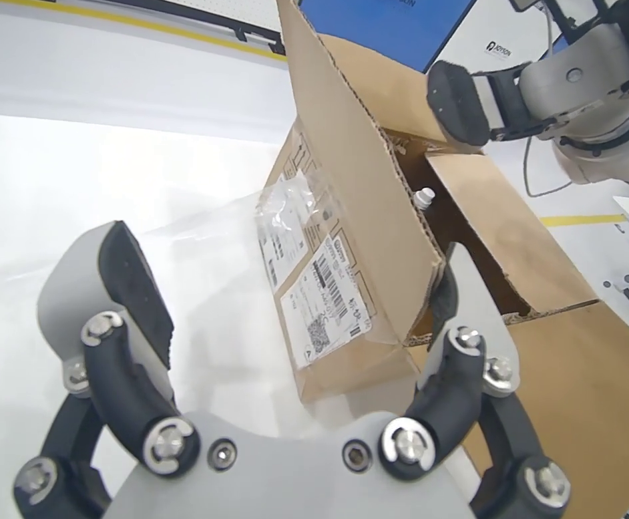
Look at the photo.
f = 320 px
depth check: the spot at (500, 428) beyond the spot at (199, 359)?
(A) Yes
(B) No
(B) No
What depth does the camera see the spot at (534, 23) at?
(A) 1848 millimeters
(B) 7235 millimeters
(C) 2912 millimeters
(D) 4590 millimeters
(C) 2912 millimeters
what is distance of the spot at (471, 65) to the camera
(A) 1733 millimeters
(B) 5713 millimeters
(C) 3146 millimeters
(C) 3146 millimeters
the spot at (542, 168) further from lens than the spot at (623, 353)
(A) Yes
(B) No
(A) Yes
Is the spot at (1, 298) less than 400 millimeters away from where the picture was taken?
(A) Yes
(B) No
(A) Yes
